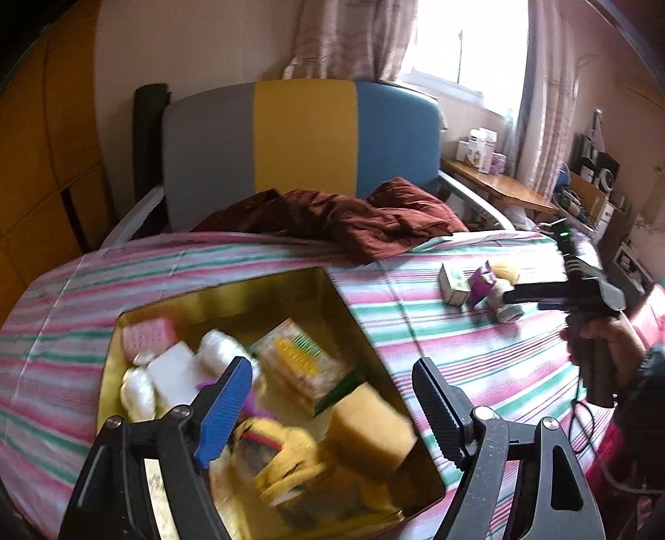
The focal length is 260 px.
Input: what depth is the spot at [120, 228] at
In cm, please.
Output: It's roughly 54.6 cm from the lens.
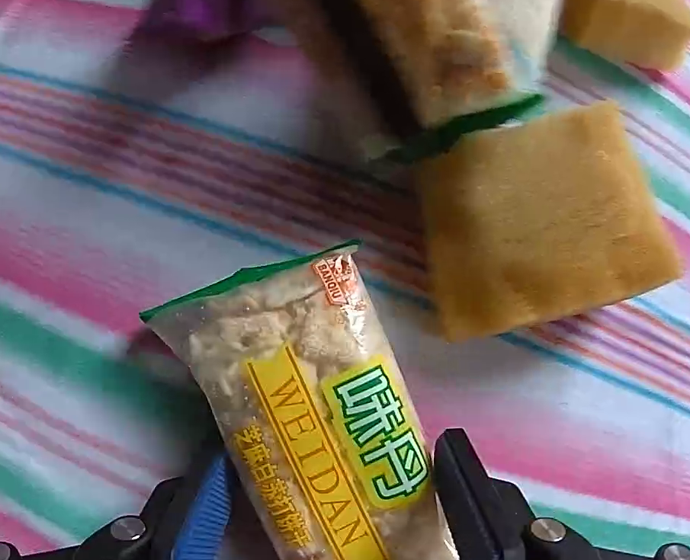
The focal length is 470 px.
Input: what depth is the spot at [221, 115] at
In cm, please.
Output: It's roughly 15.3 cm from the lens.
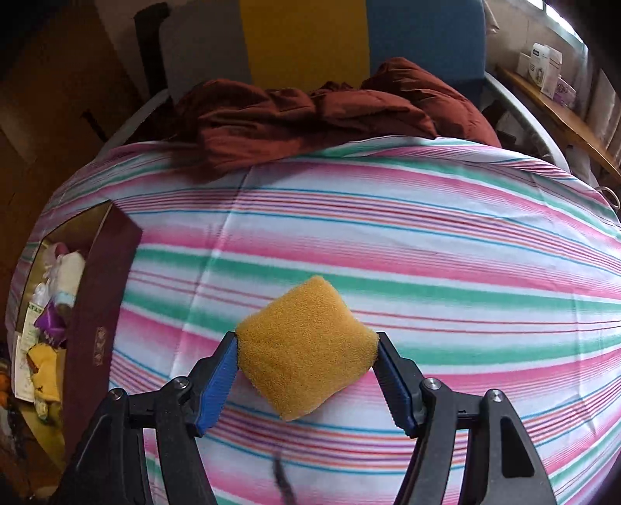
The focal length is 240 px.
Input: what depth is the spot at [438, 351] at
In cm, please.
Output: It's roughly 13.4 cm from the lens.
